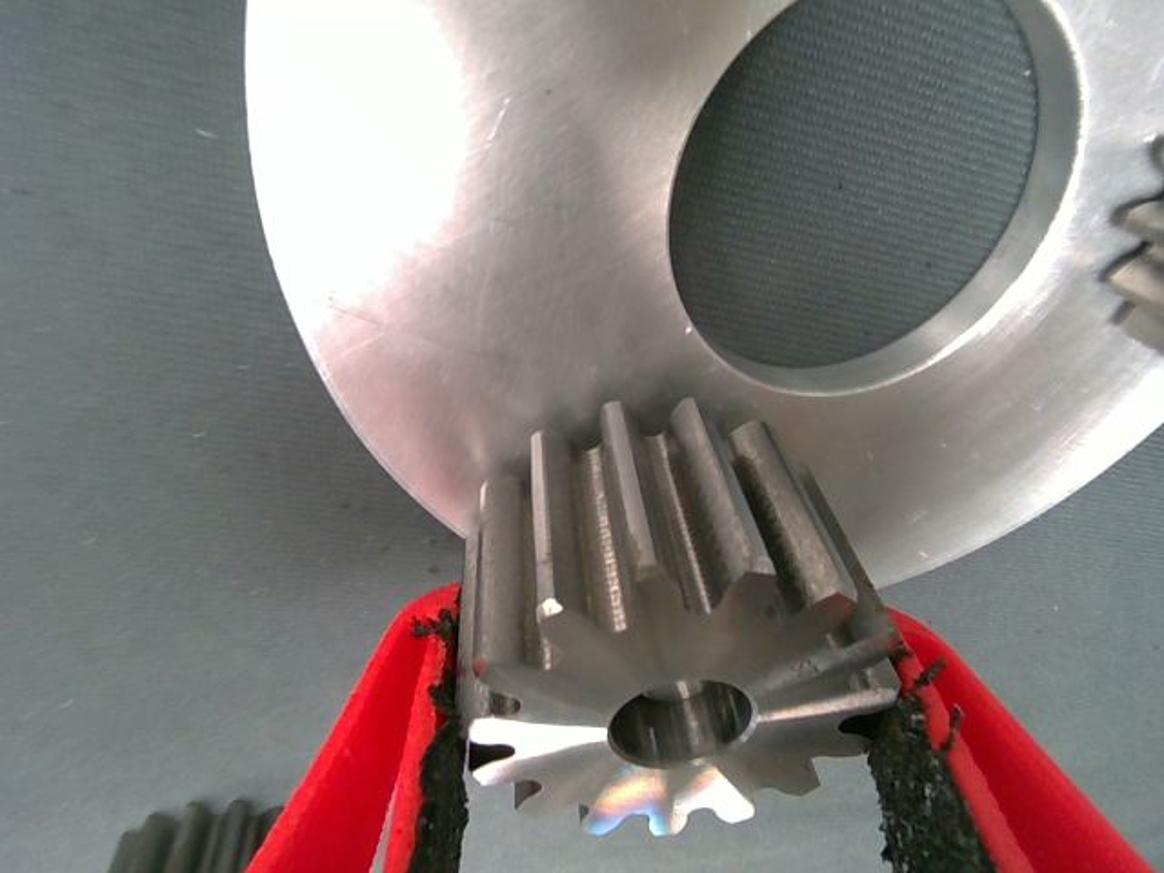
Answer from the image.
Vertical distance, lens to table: 83 millimeters
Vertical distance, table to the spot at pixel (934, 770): 51 millimeters
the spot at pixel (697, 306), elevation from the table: 0 millimeters
